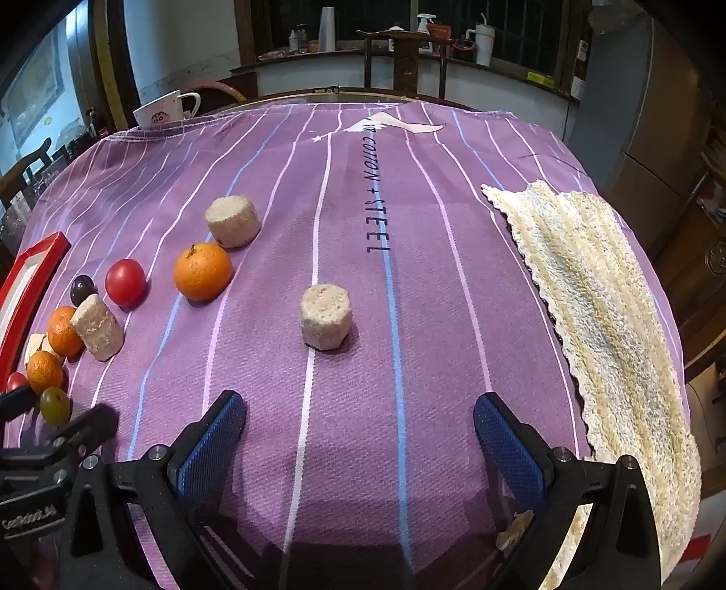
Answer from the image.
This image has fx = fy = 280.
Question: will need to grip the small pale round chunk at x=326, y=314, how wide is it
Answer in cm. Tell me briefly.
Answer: Approximately 2.1 cm.

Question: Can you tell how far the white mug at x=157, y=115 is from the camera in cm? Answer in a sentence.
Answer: Its depth is about 30.5 cm.

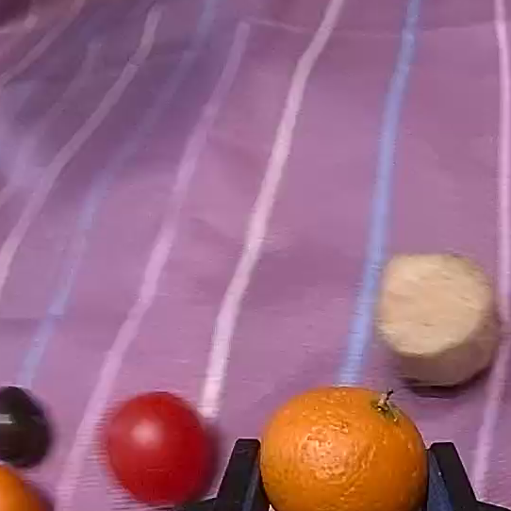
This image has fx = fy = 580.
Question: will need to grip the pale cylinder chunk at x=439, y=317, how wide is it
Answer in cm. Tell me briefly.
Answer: Approximately 3.1 cm.

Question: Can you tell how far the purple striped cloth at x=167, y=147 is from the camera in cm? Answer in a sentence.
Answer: Its depth is about 24.2 cm.

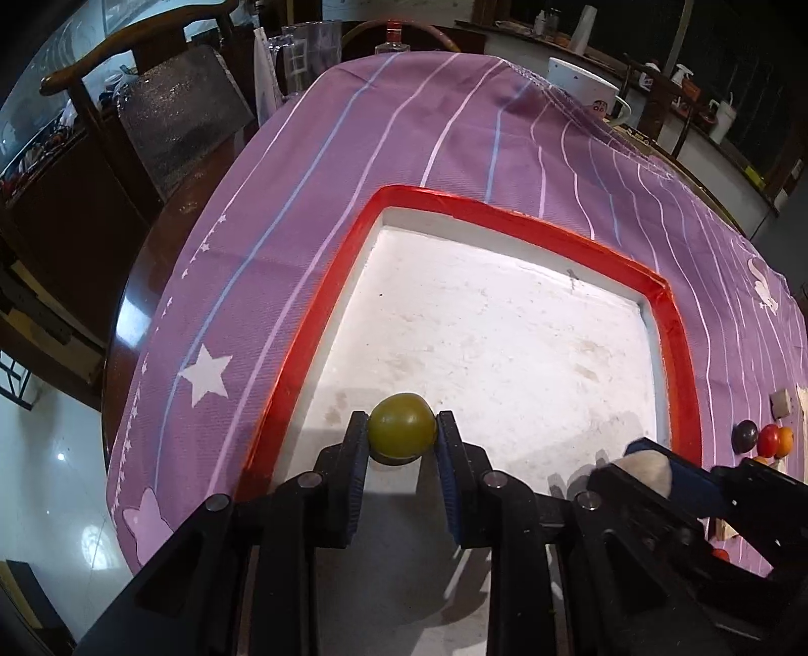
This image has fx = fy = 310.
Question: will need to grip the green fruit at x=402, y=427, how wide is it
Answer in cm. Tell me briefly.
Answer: Approximately 2.5 cm.

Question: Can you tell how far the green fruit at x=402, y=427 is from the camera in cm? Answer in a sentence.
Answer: Its depth is about 10.8 cm.

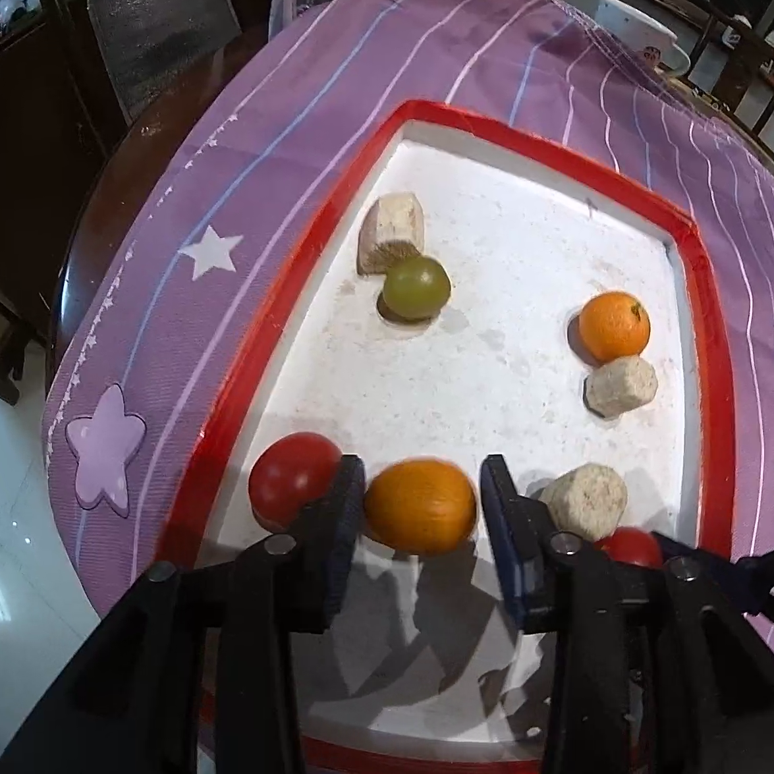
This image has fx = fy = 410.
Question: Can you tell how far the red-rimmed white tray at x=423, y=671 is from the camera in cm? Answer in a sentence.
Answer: Its depth is about 11.4 cm.

